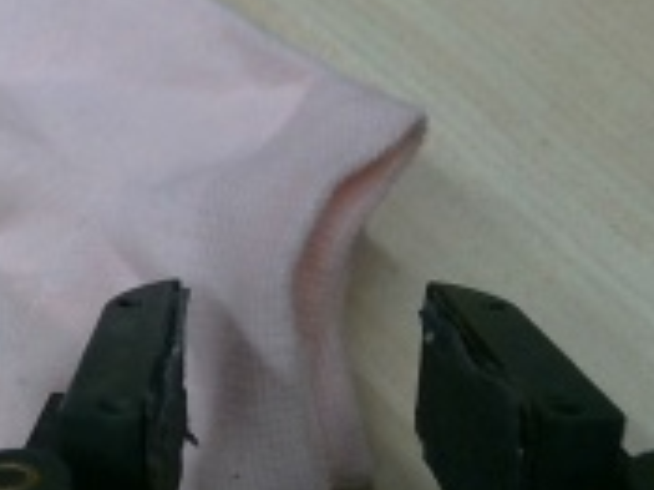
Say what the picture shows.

The picture shows a gripper's two black fingers on either side of the edge of a light pink cloth item on a pale surface.

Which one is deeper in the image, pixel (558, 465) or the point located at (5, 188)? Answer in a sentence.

Of the two, the point located at (5, 188) and pixel (558, 465), the farther is the point located at (5, 188).

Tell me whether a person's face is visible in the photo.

No, there is no face in the photo.

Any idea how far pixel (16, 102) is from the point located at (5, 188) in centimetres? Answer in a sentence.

As the crow flies, pixel (16, 102) to the point located at (5, 188) is 1.9 cm.

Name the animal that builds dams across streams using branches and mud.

The beaver builds dams from branches and mud.

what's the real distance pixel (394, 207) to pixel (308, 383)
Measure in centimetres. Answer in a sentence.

The actual distance between pixel (394, 207) and pixel (308, 383) is close to 3.7 cm.

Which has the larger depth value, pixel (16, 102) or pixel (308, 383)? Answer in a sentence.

Comparing pixel (16, 102) with pixel (308, 383), the object at greater depth is pixel (16, 102).

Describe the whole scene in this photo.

A pale pink piece of fabric with a ribbed, open edge lies on a light, wood-grained surface. Two dark gripper fingers reach in from the bottom of the view, one over the fabric and the other over the bare surface. The picture is rather blurry.

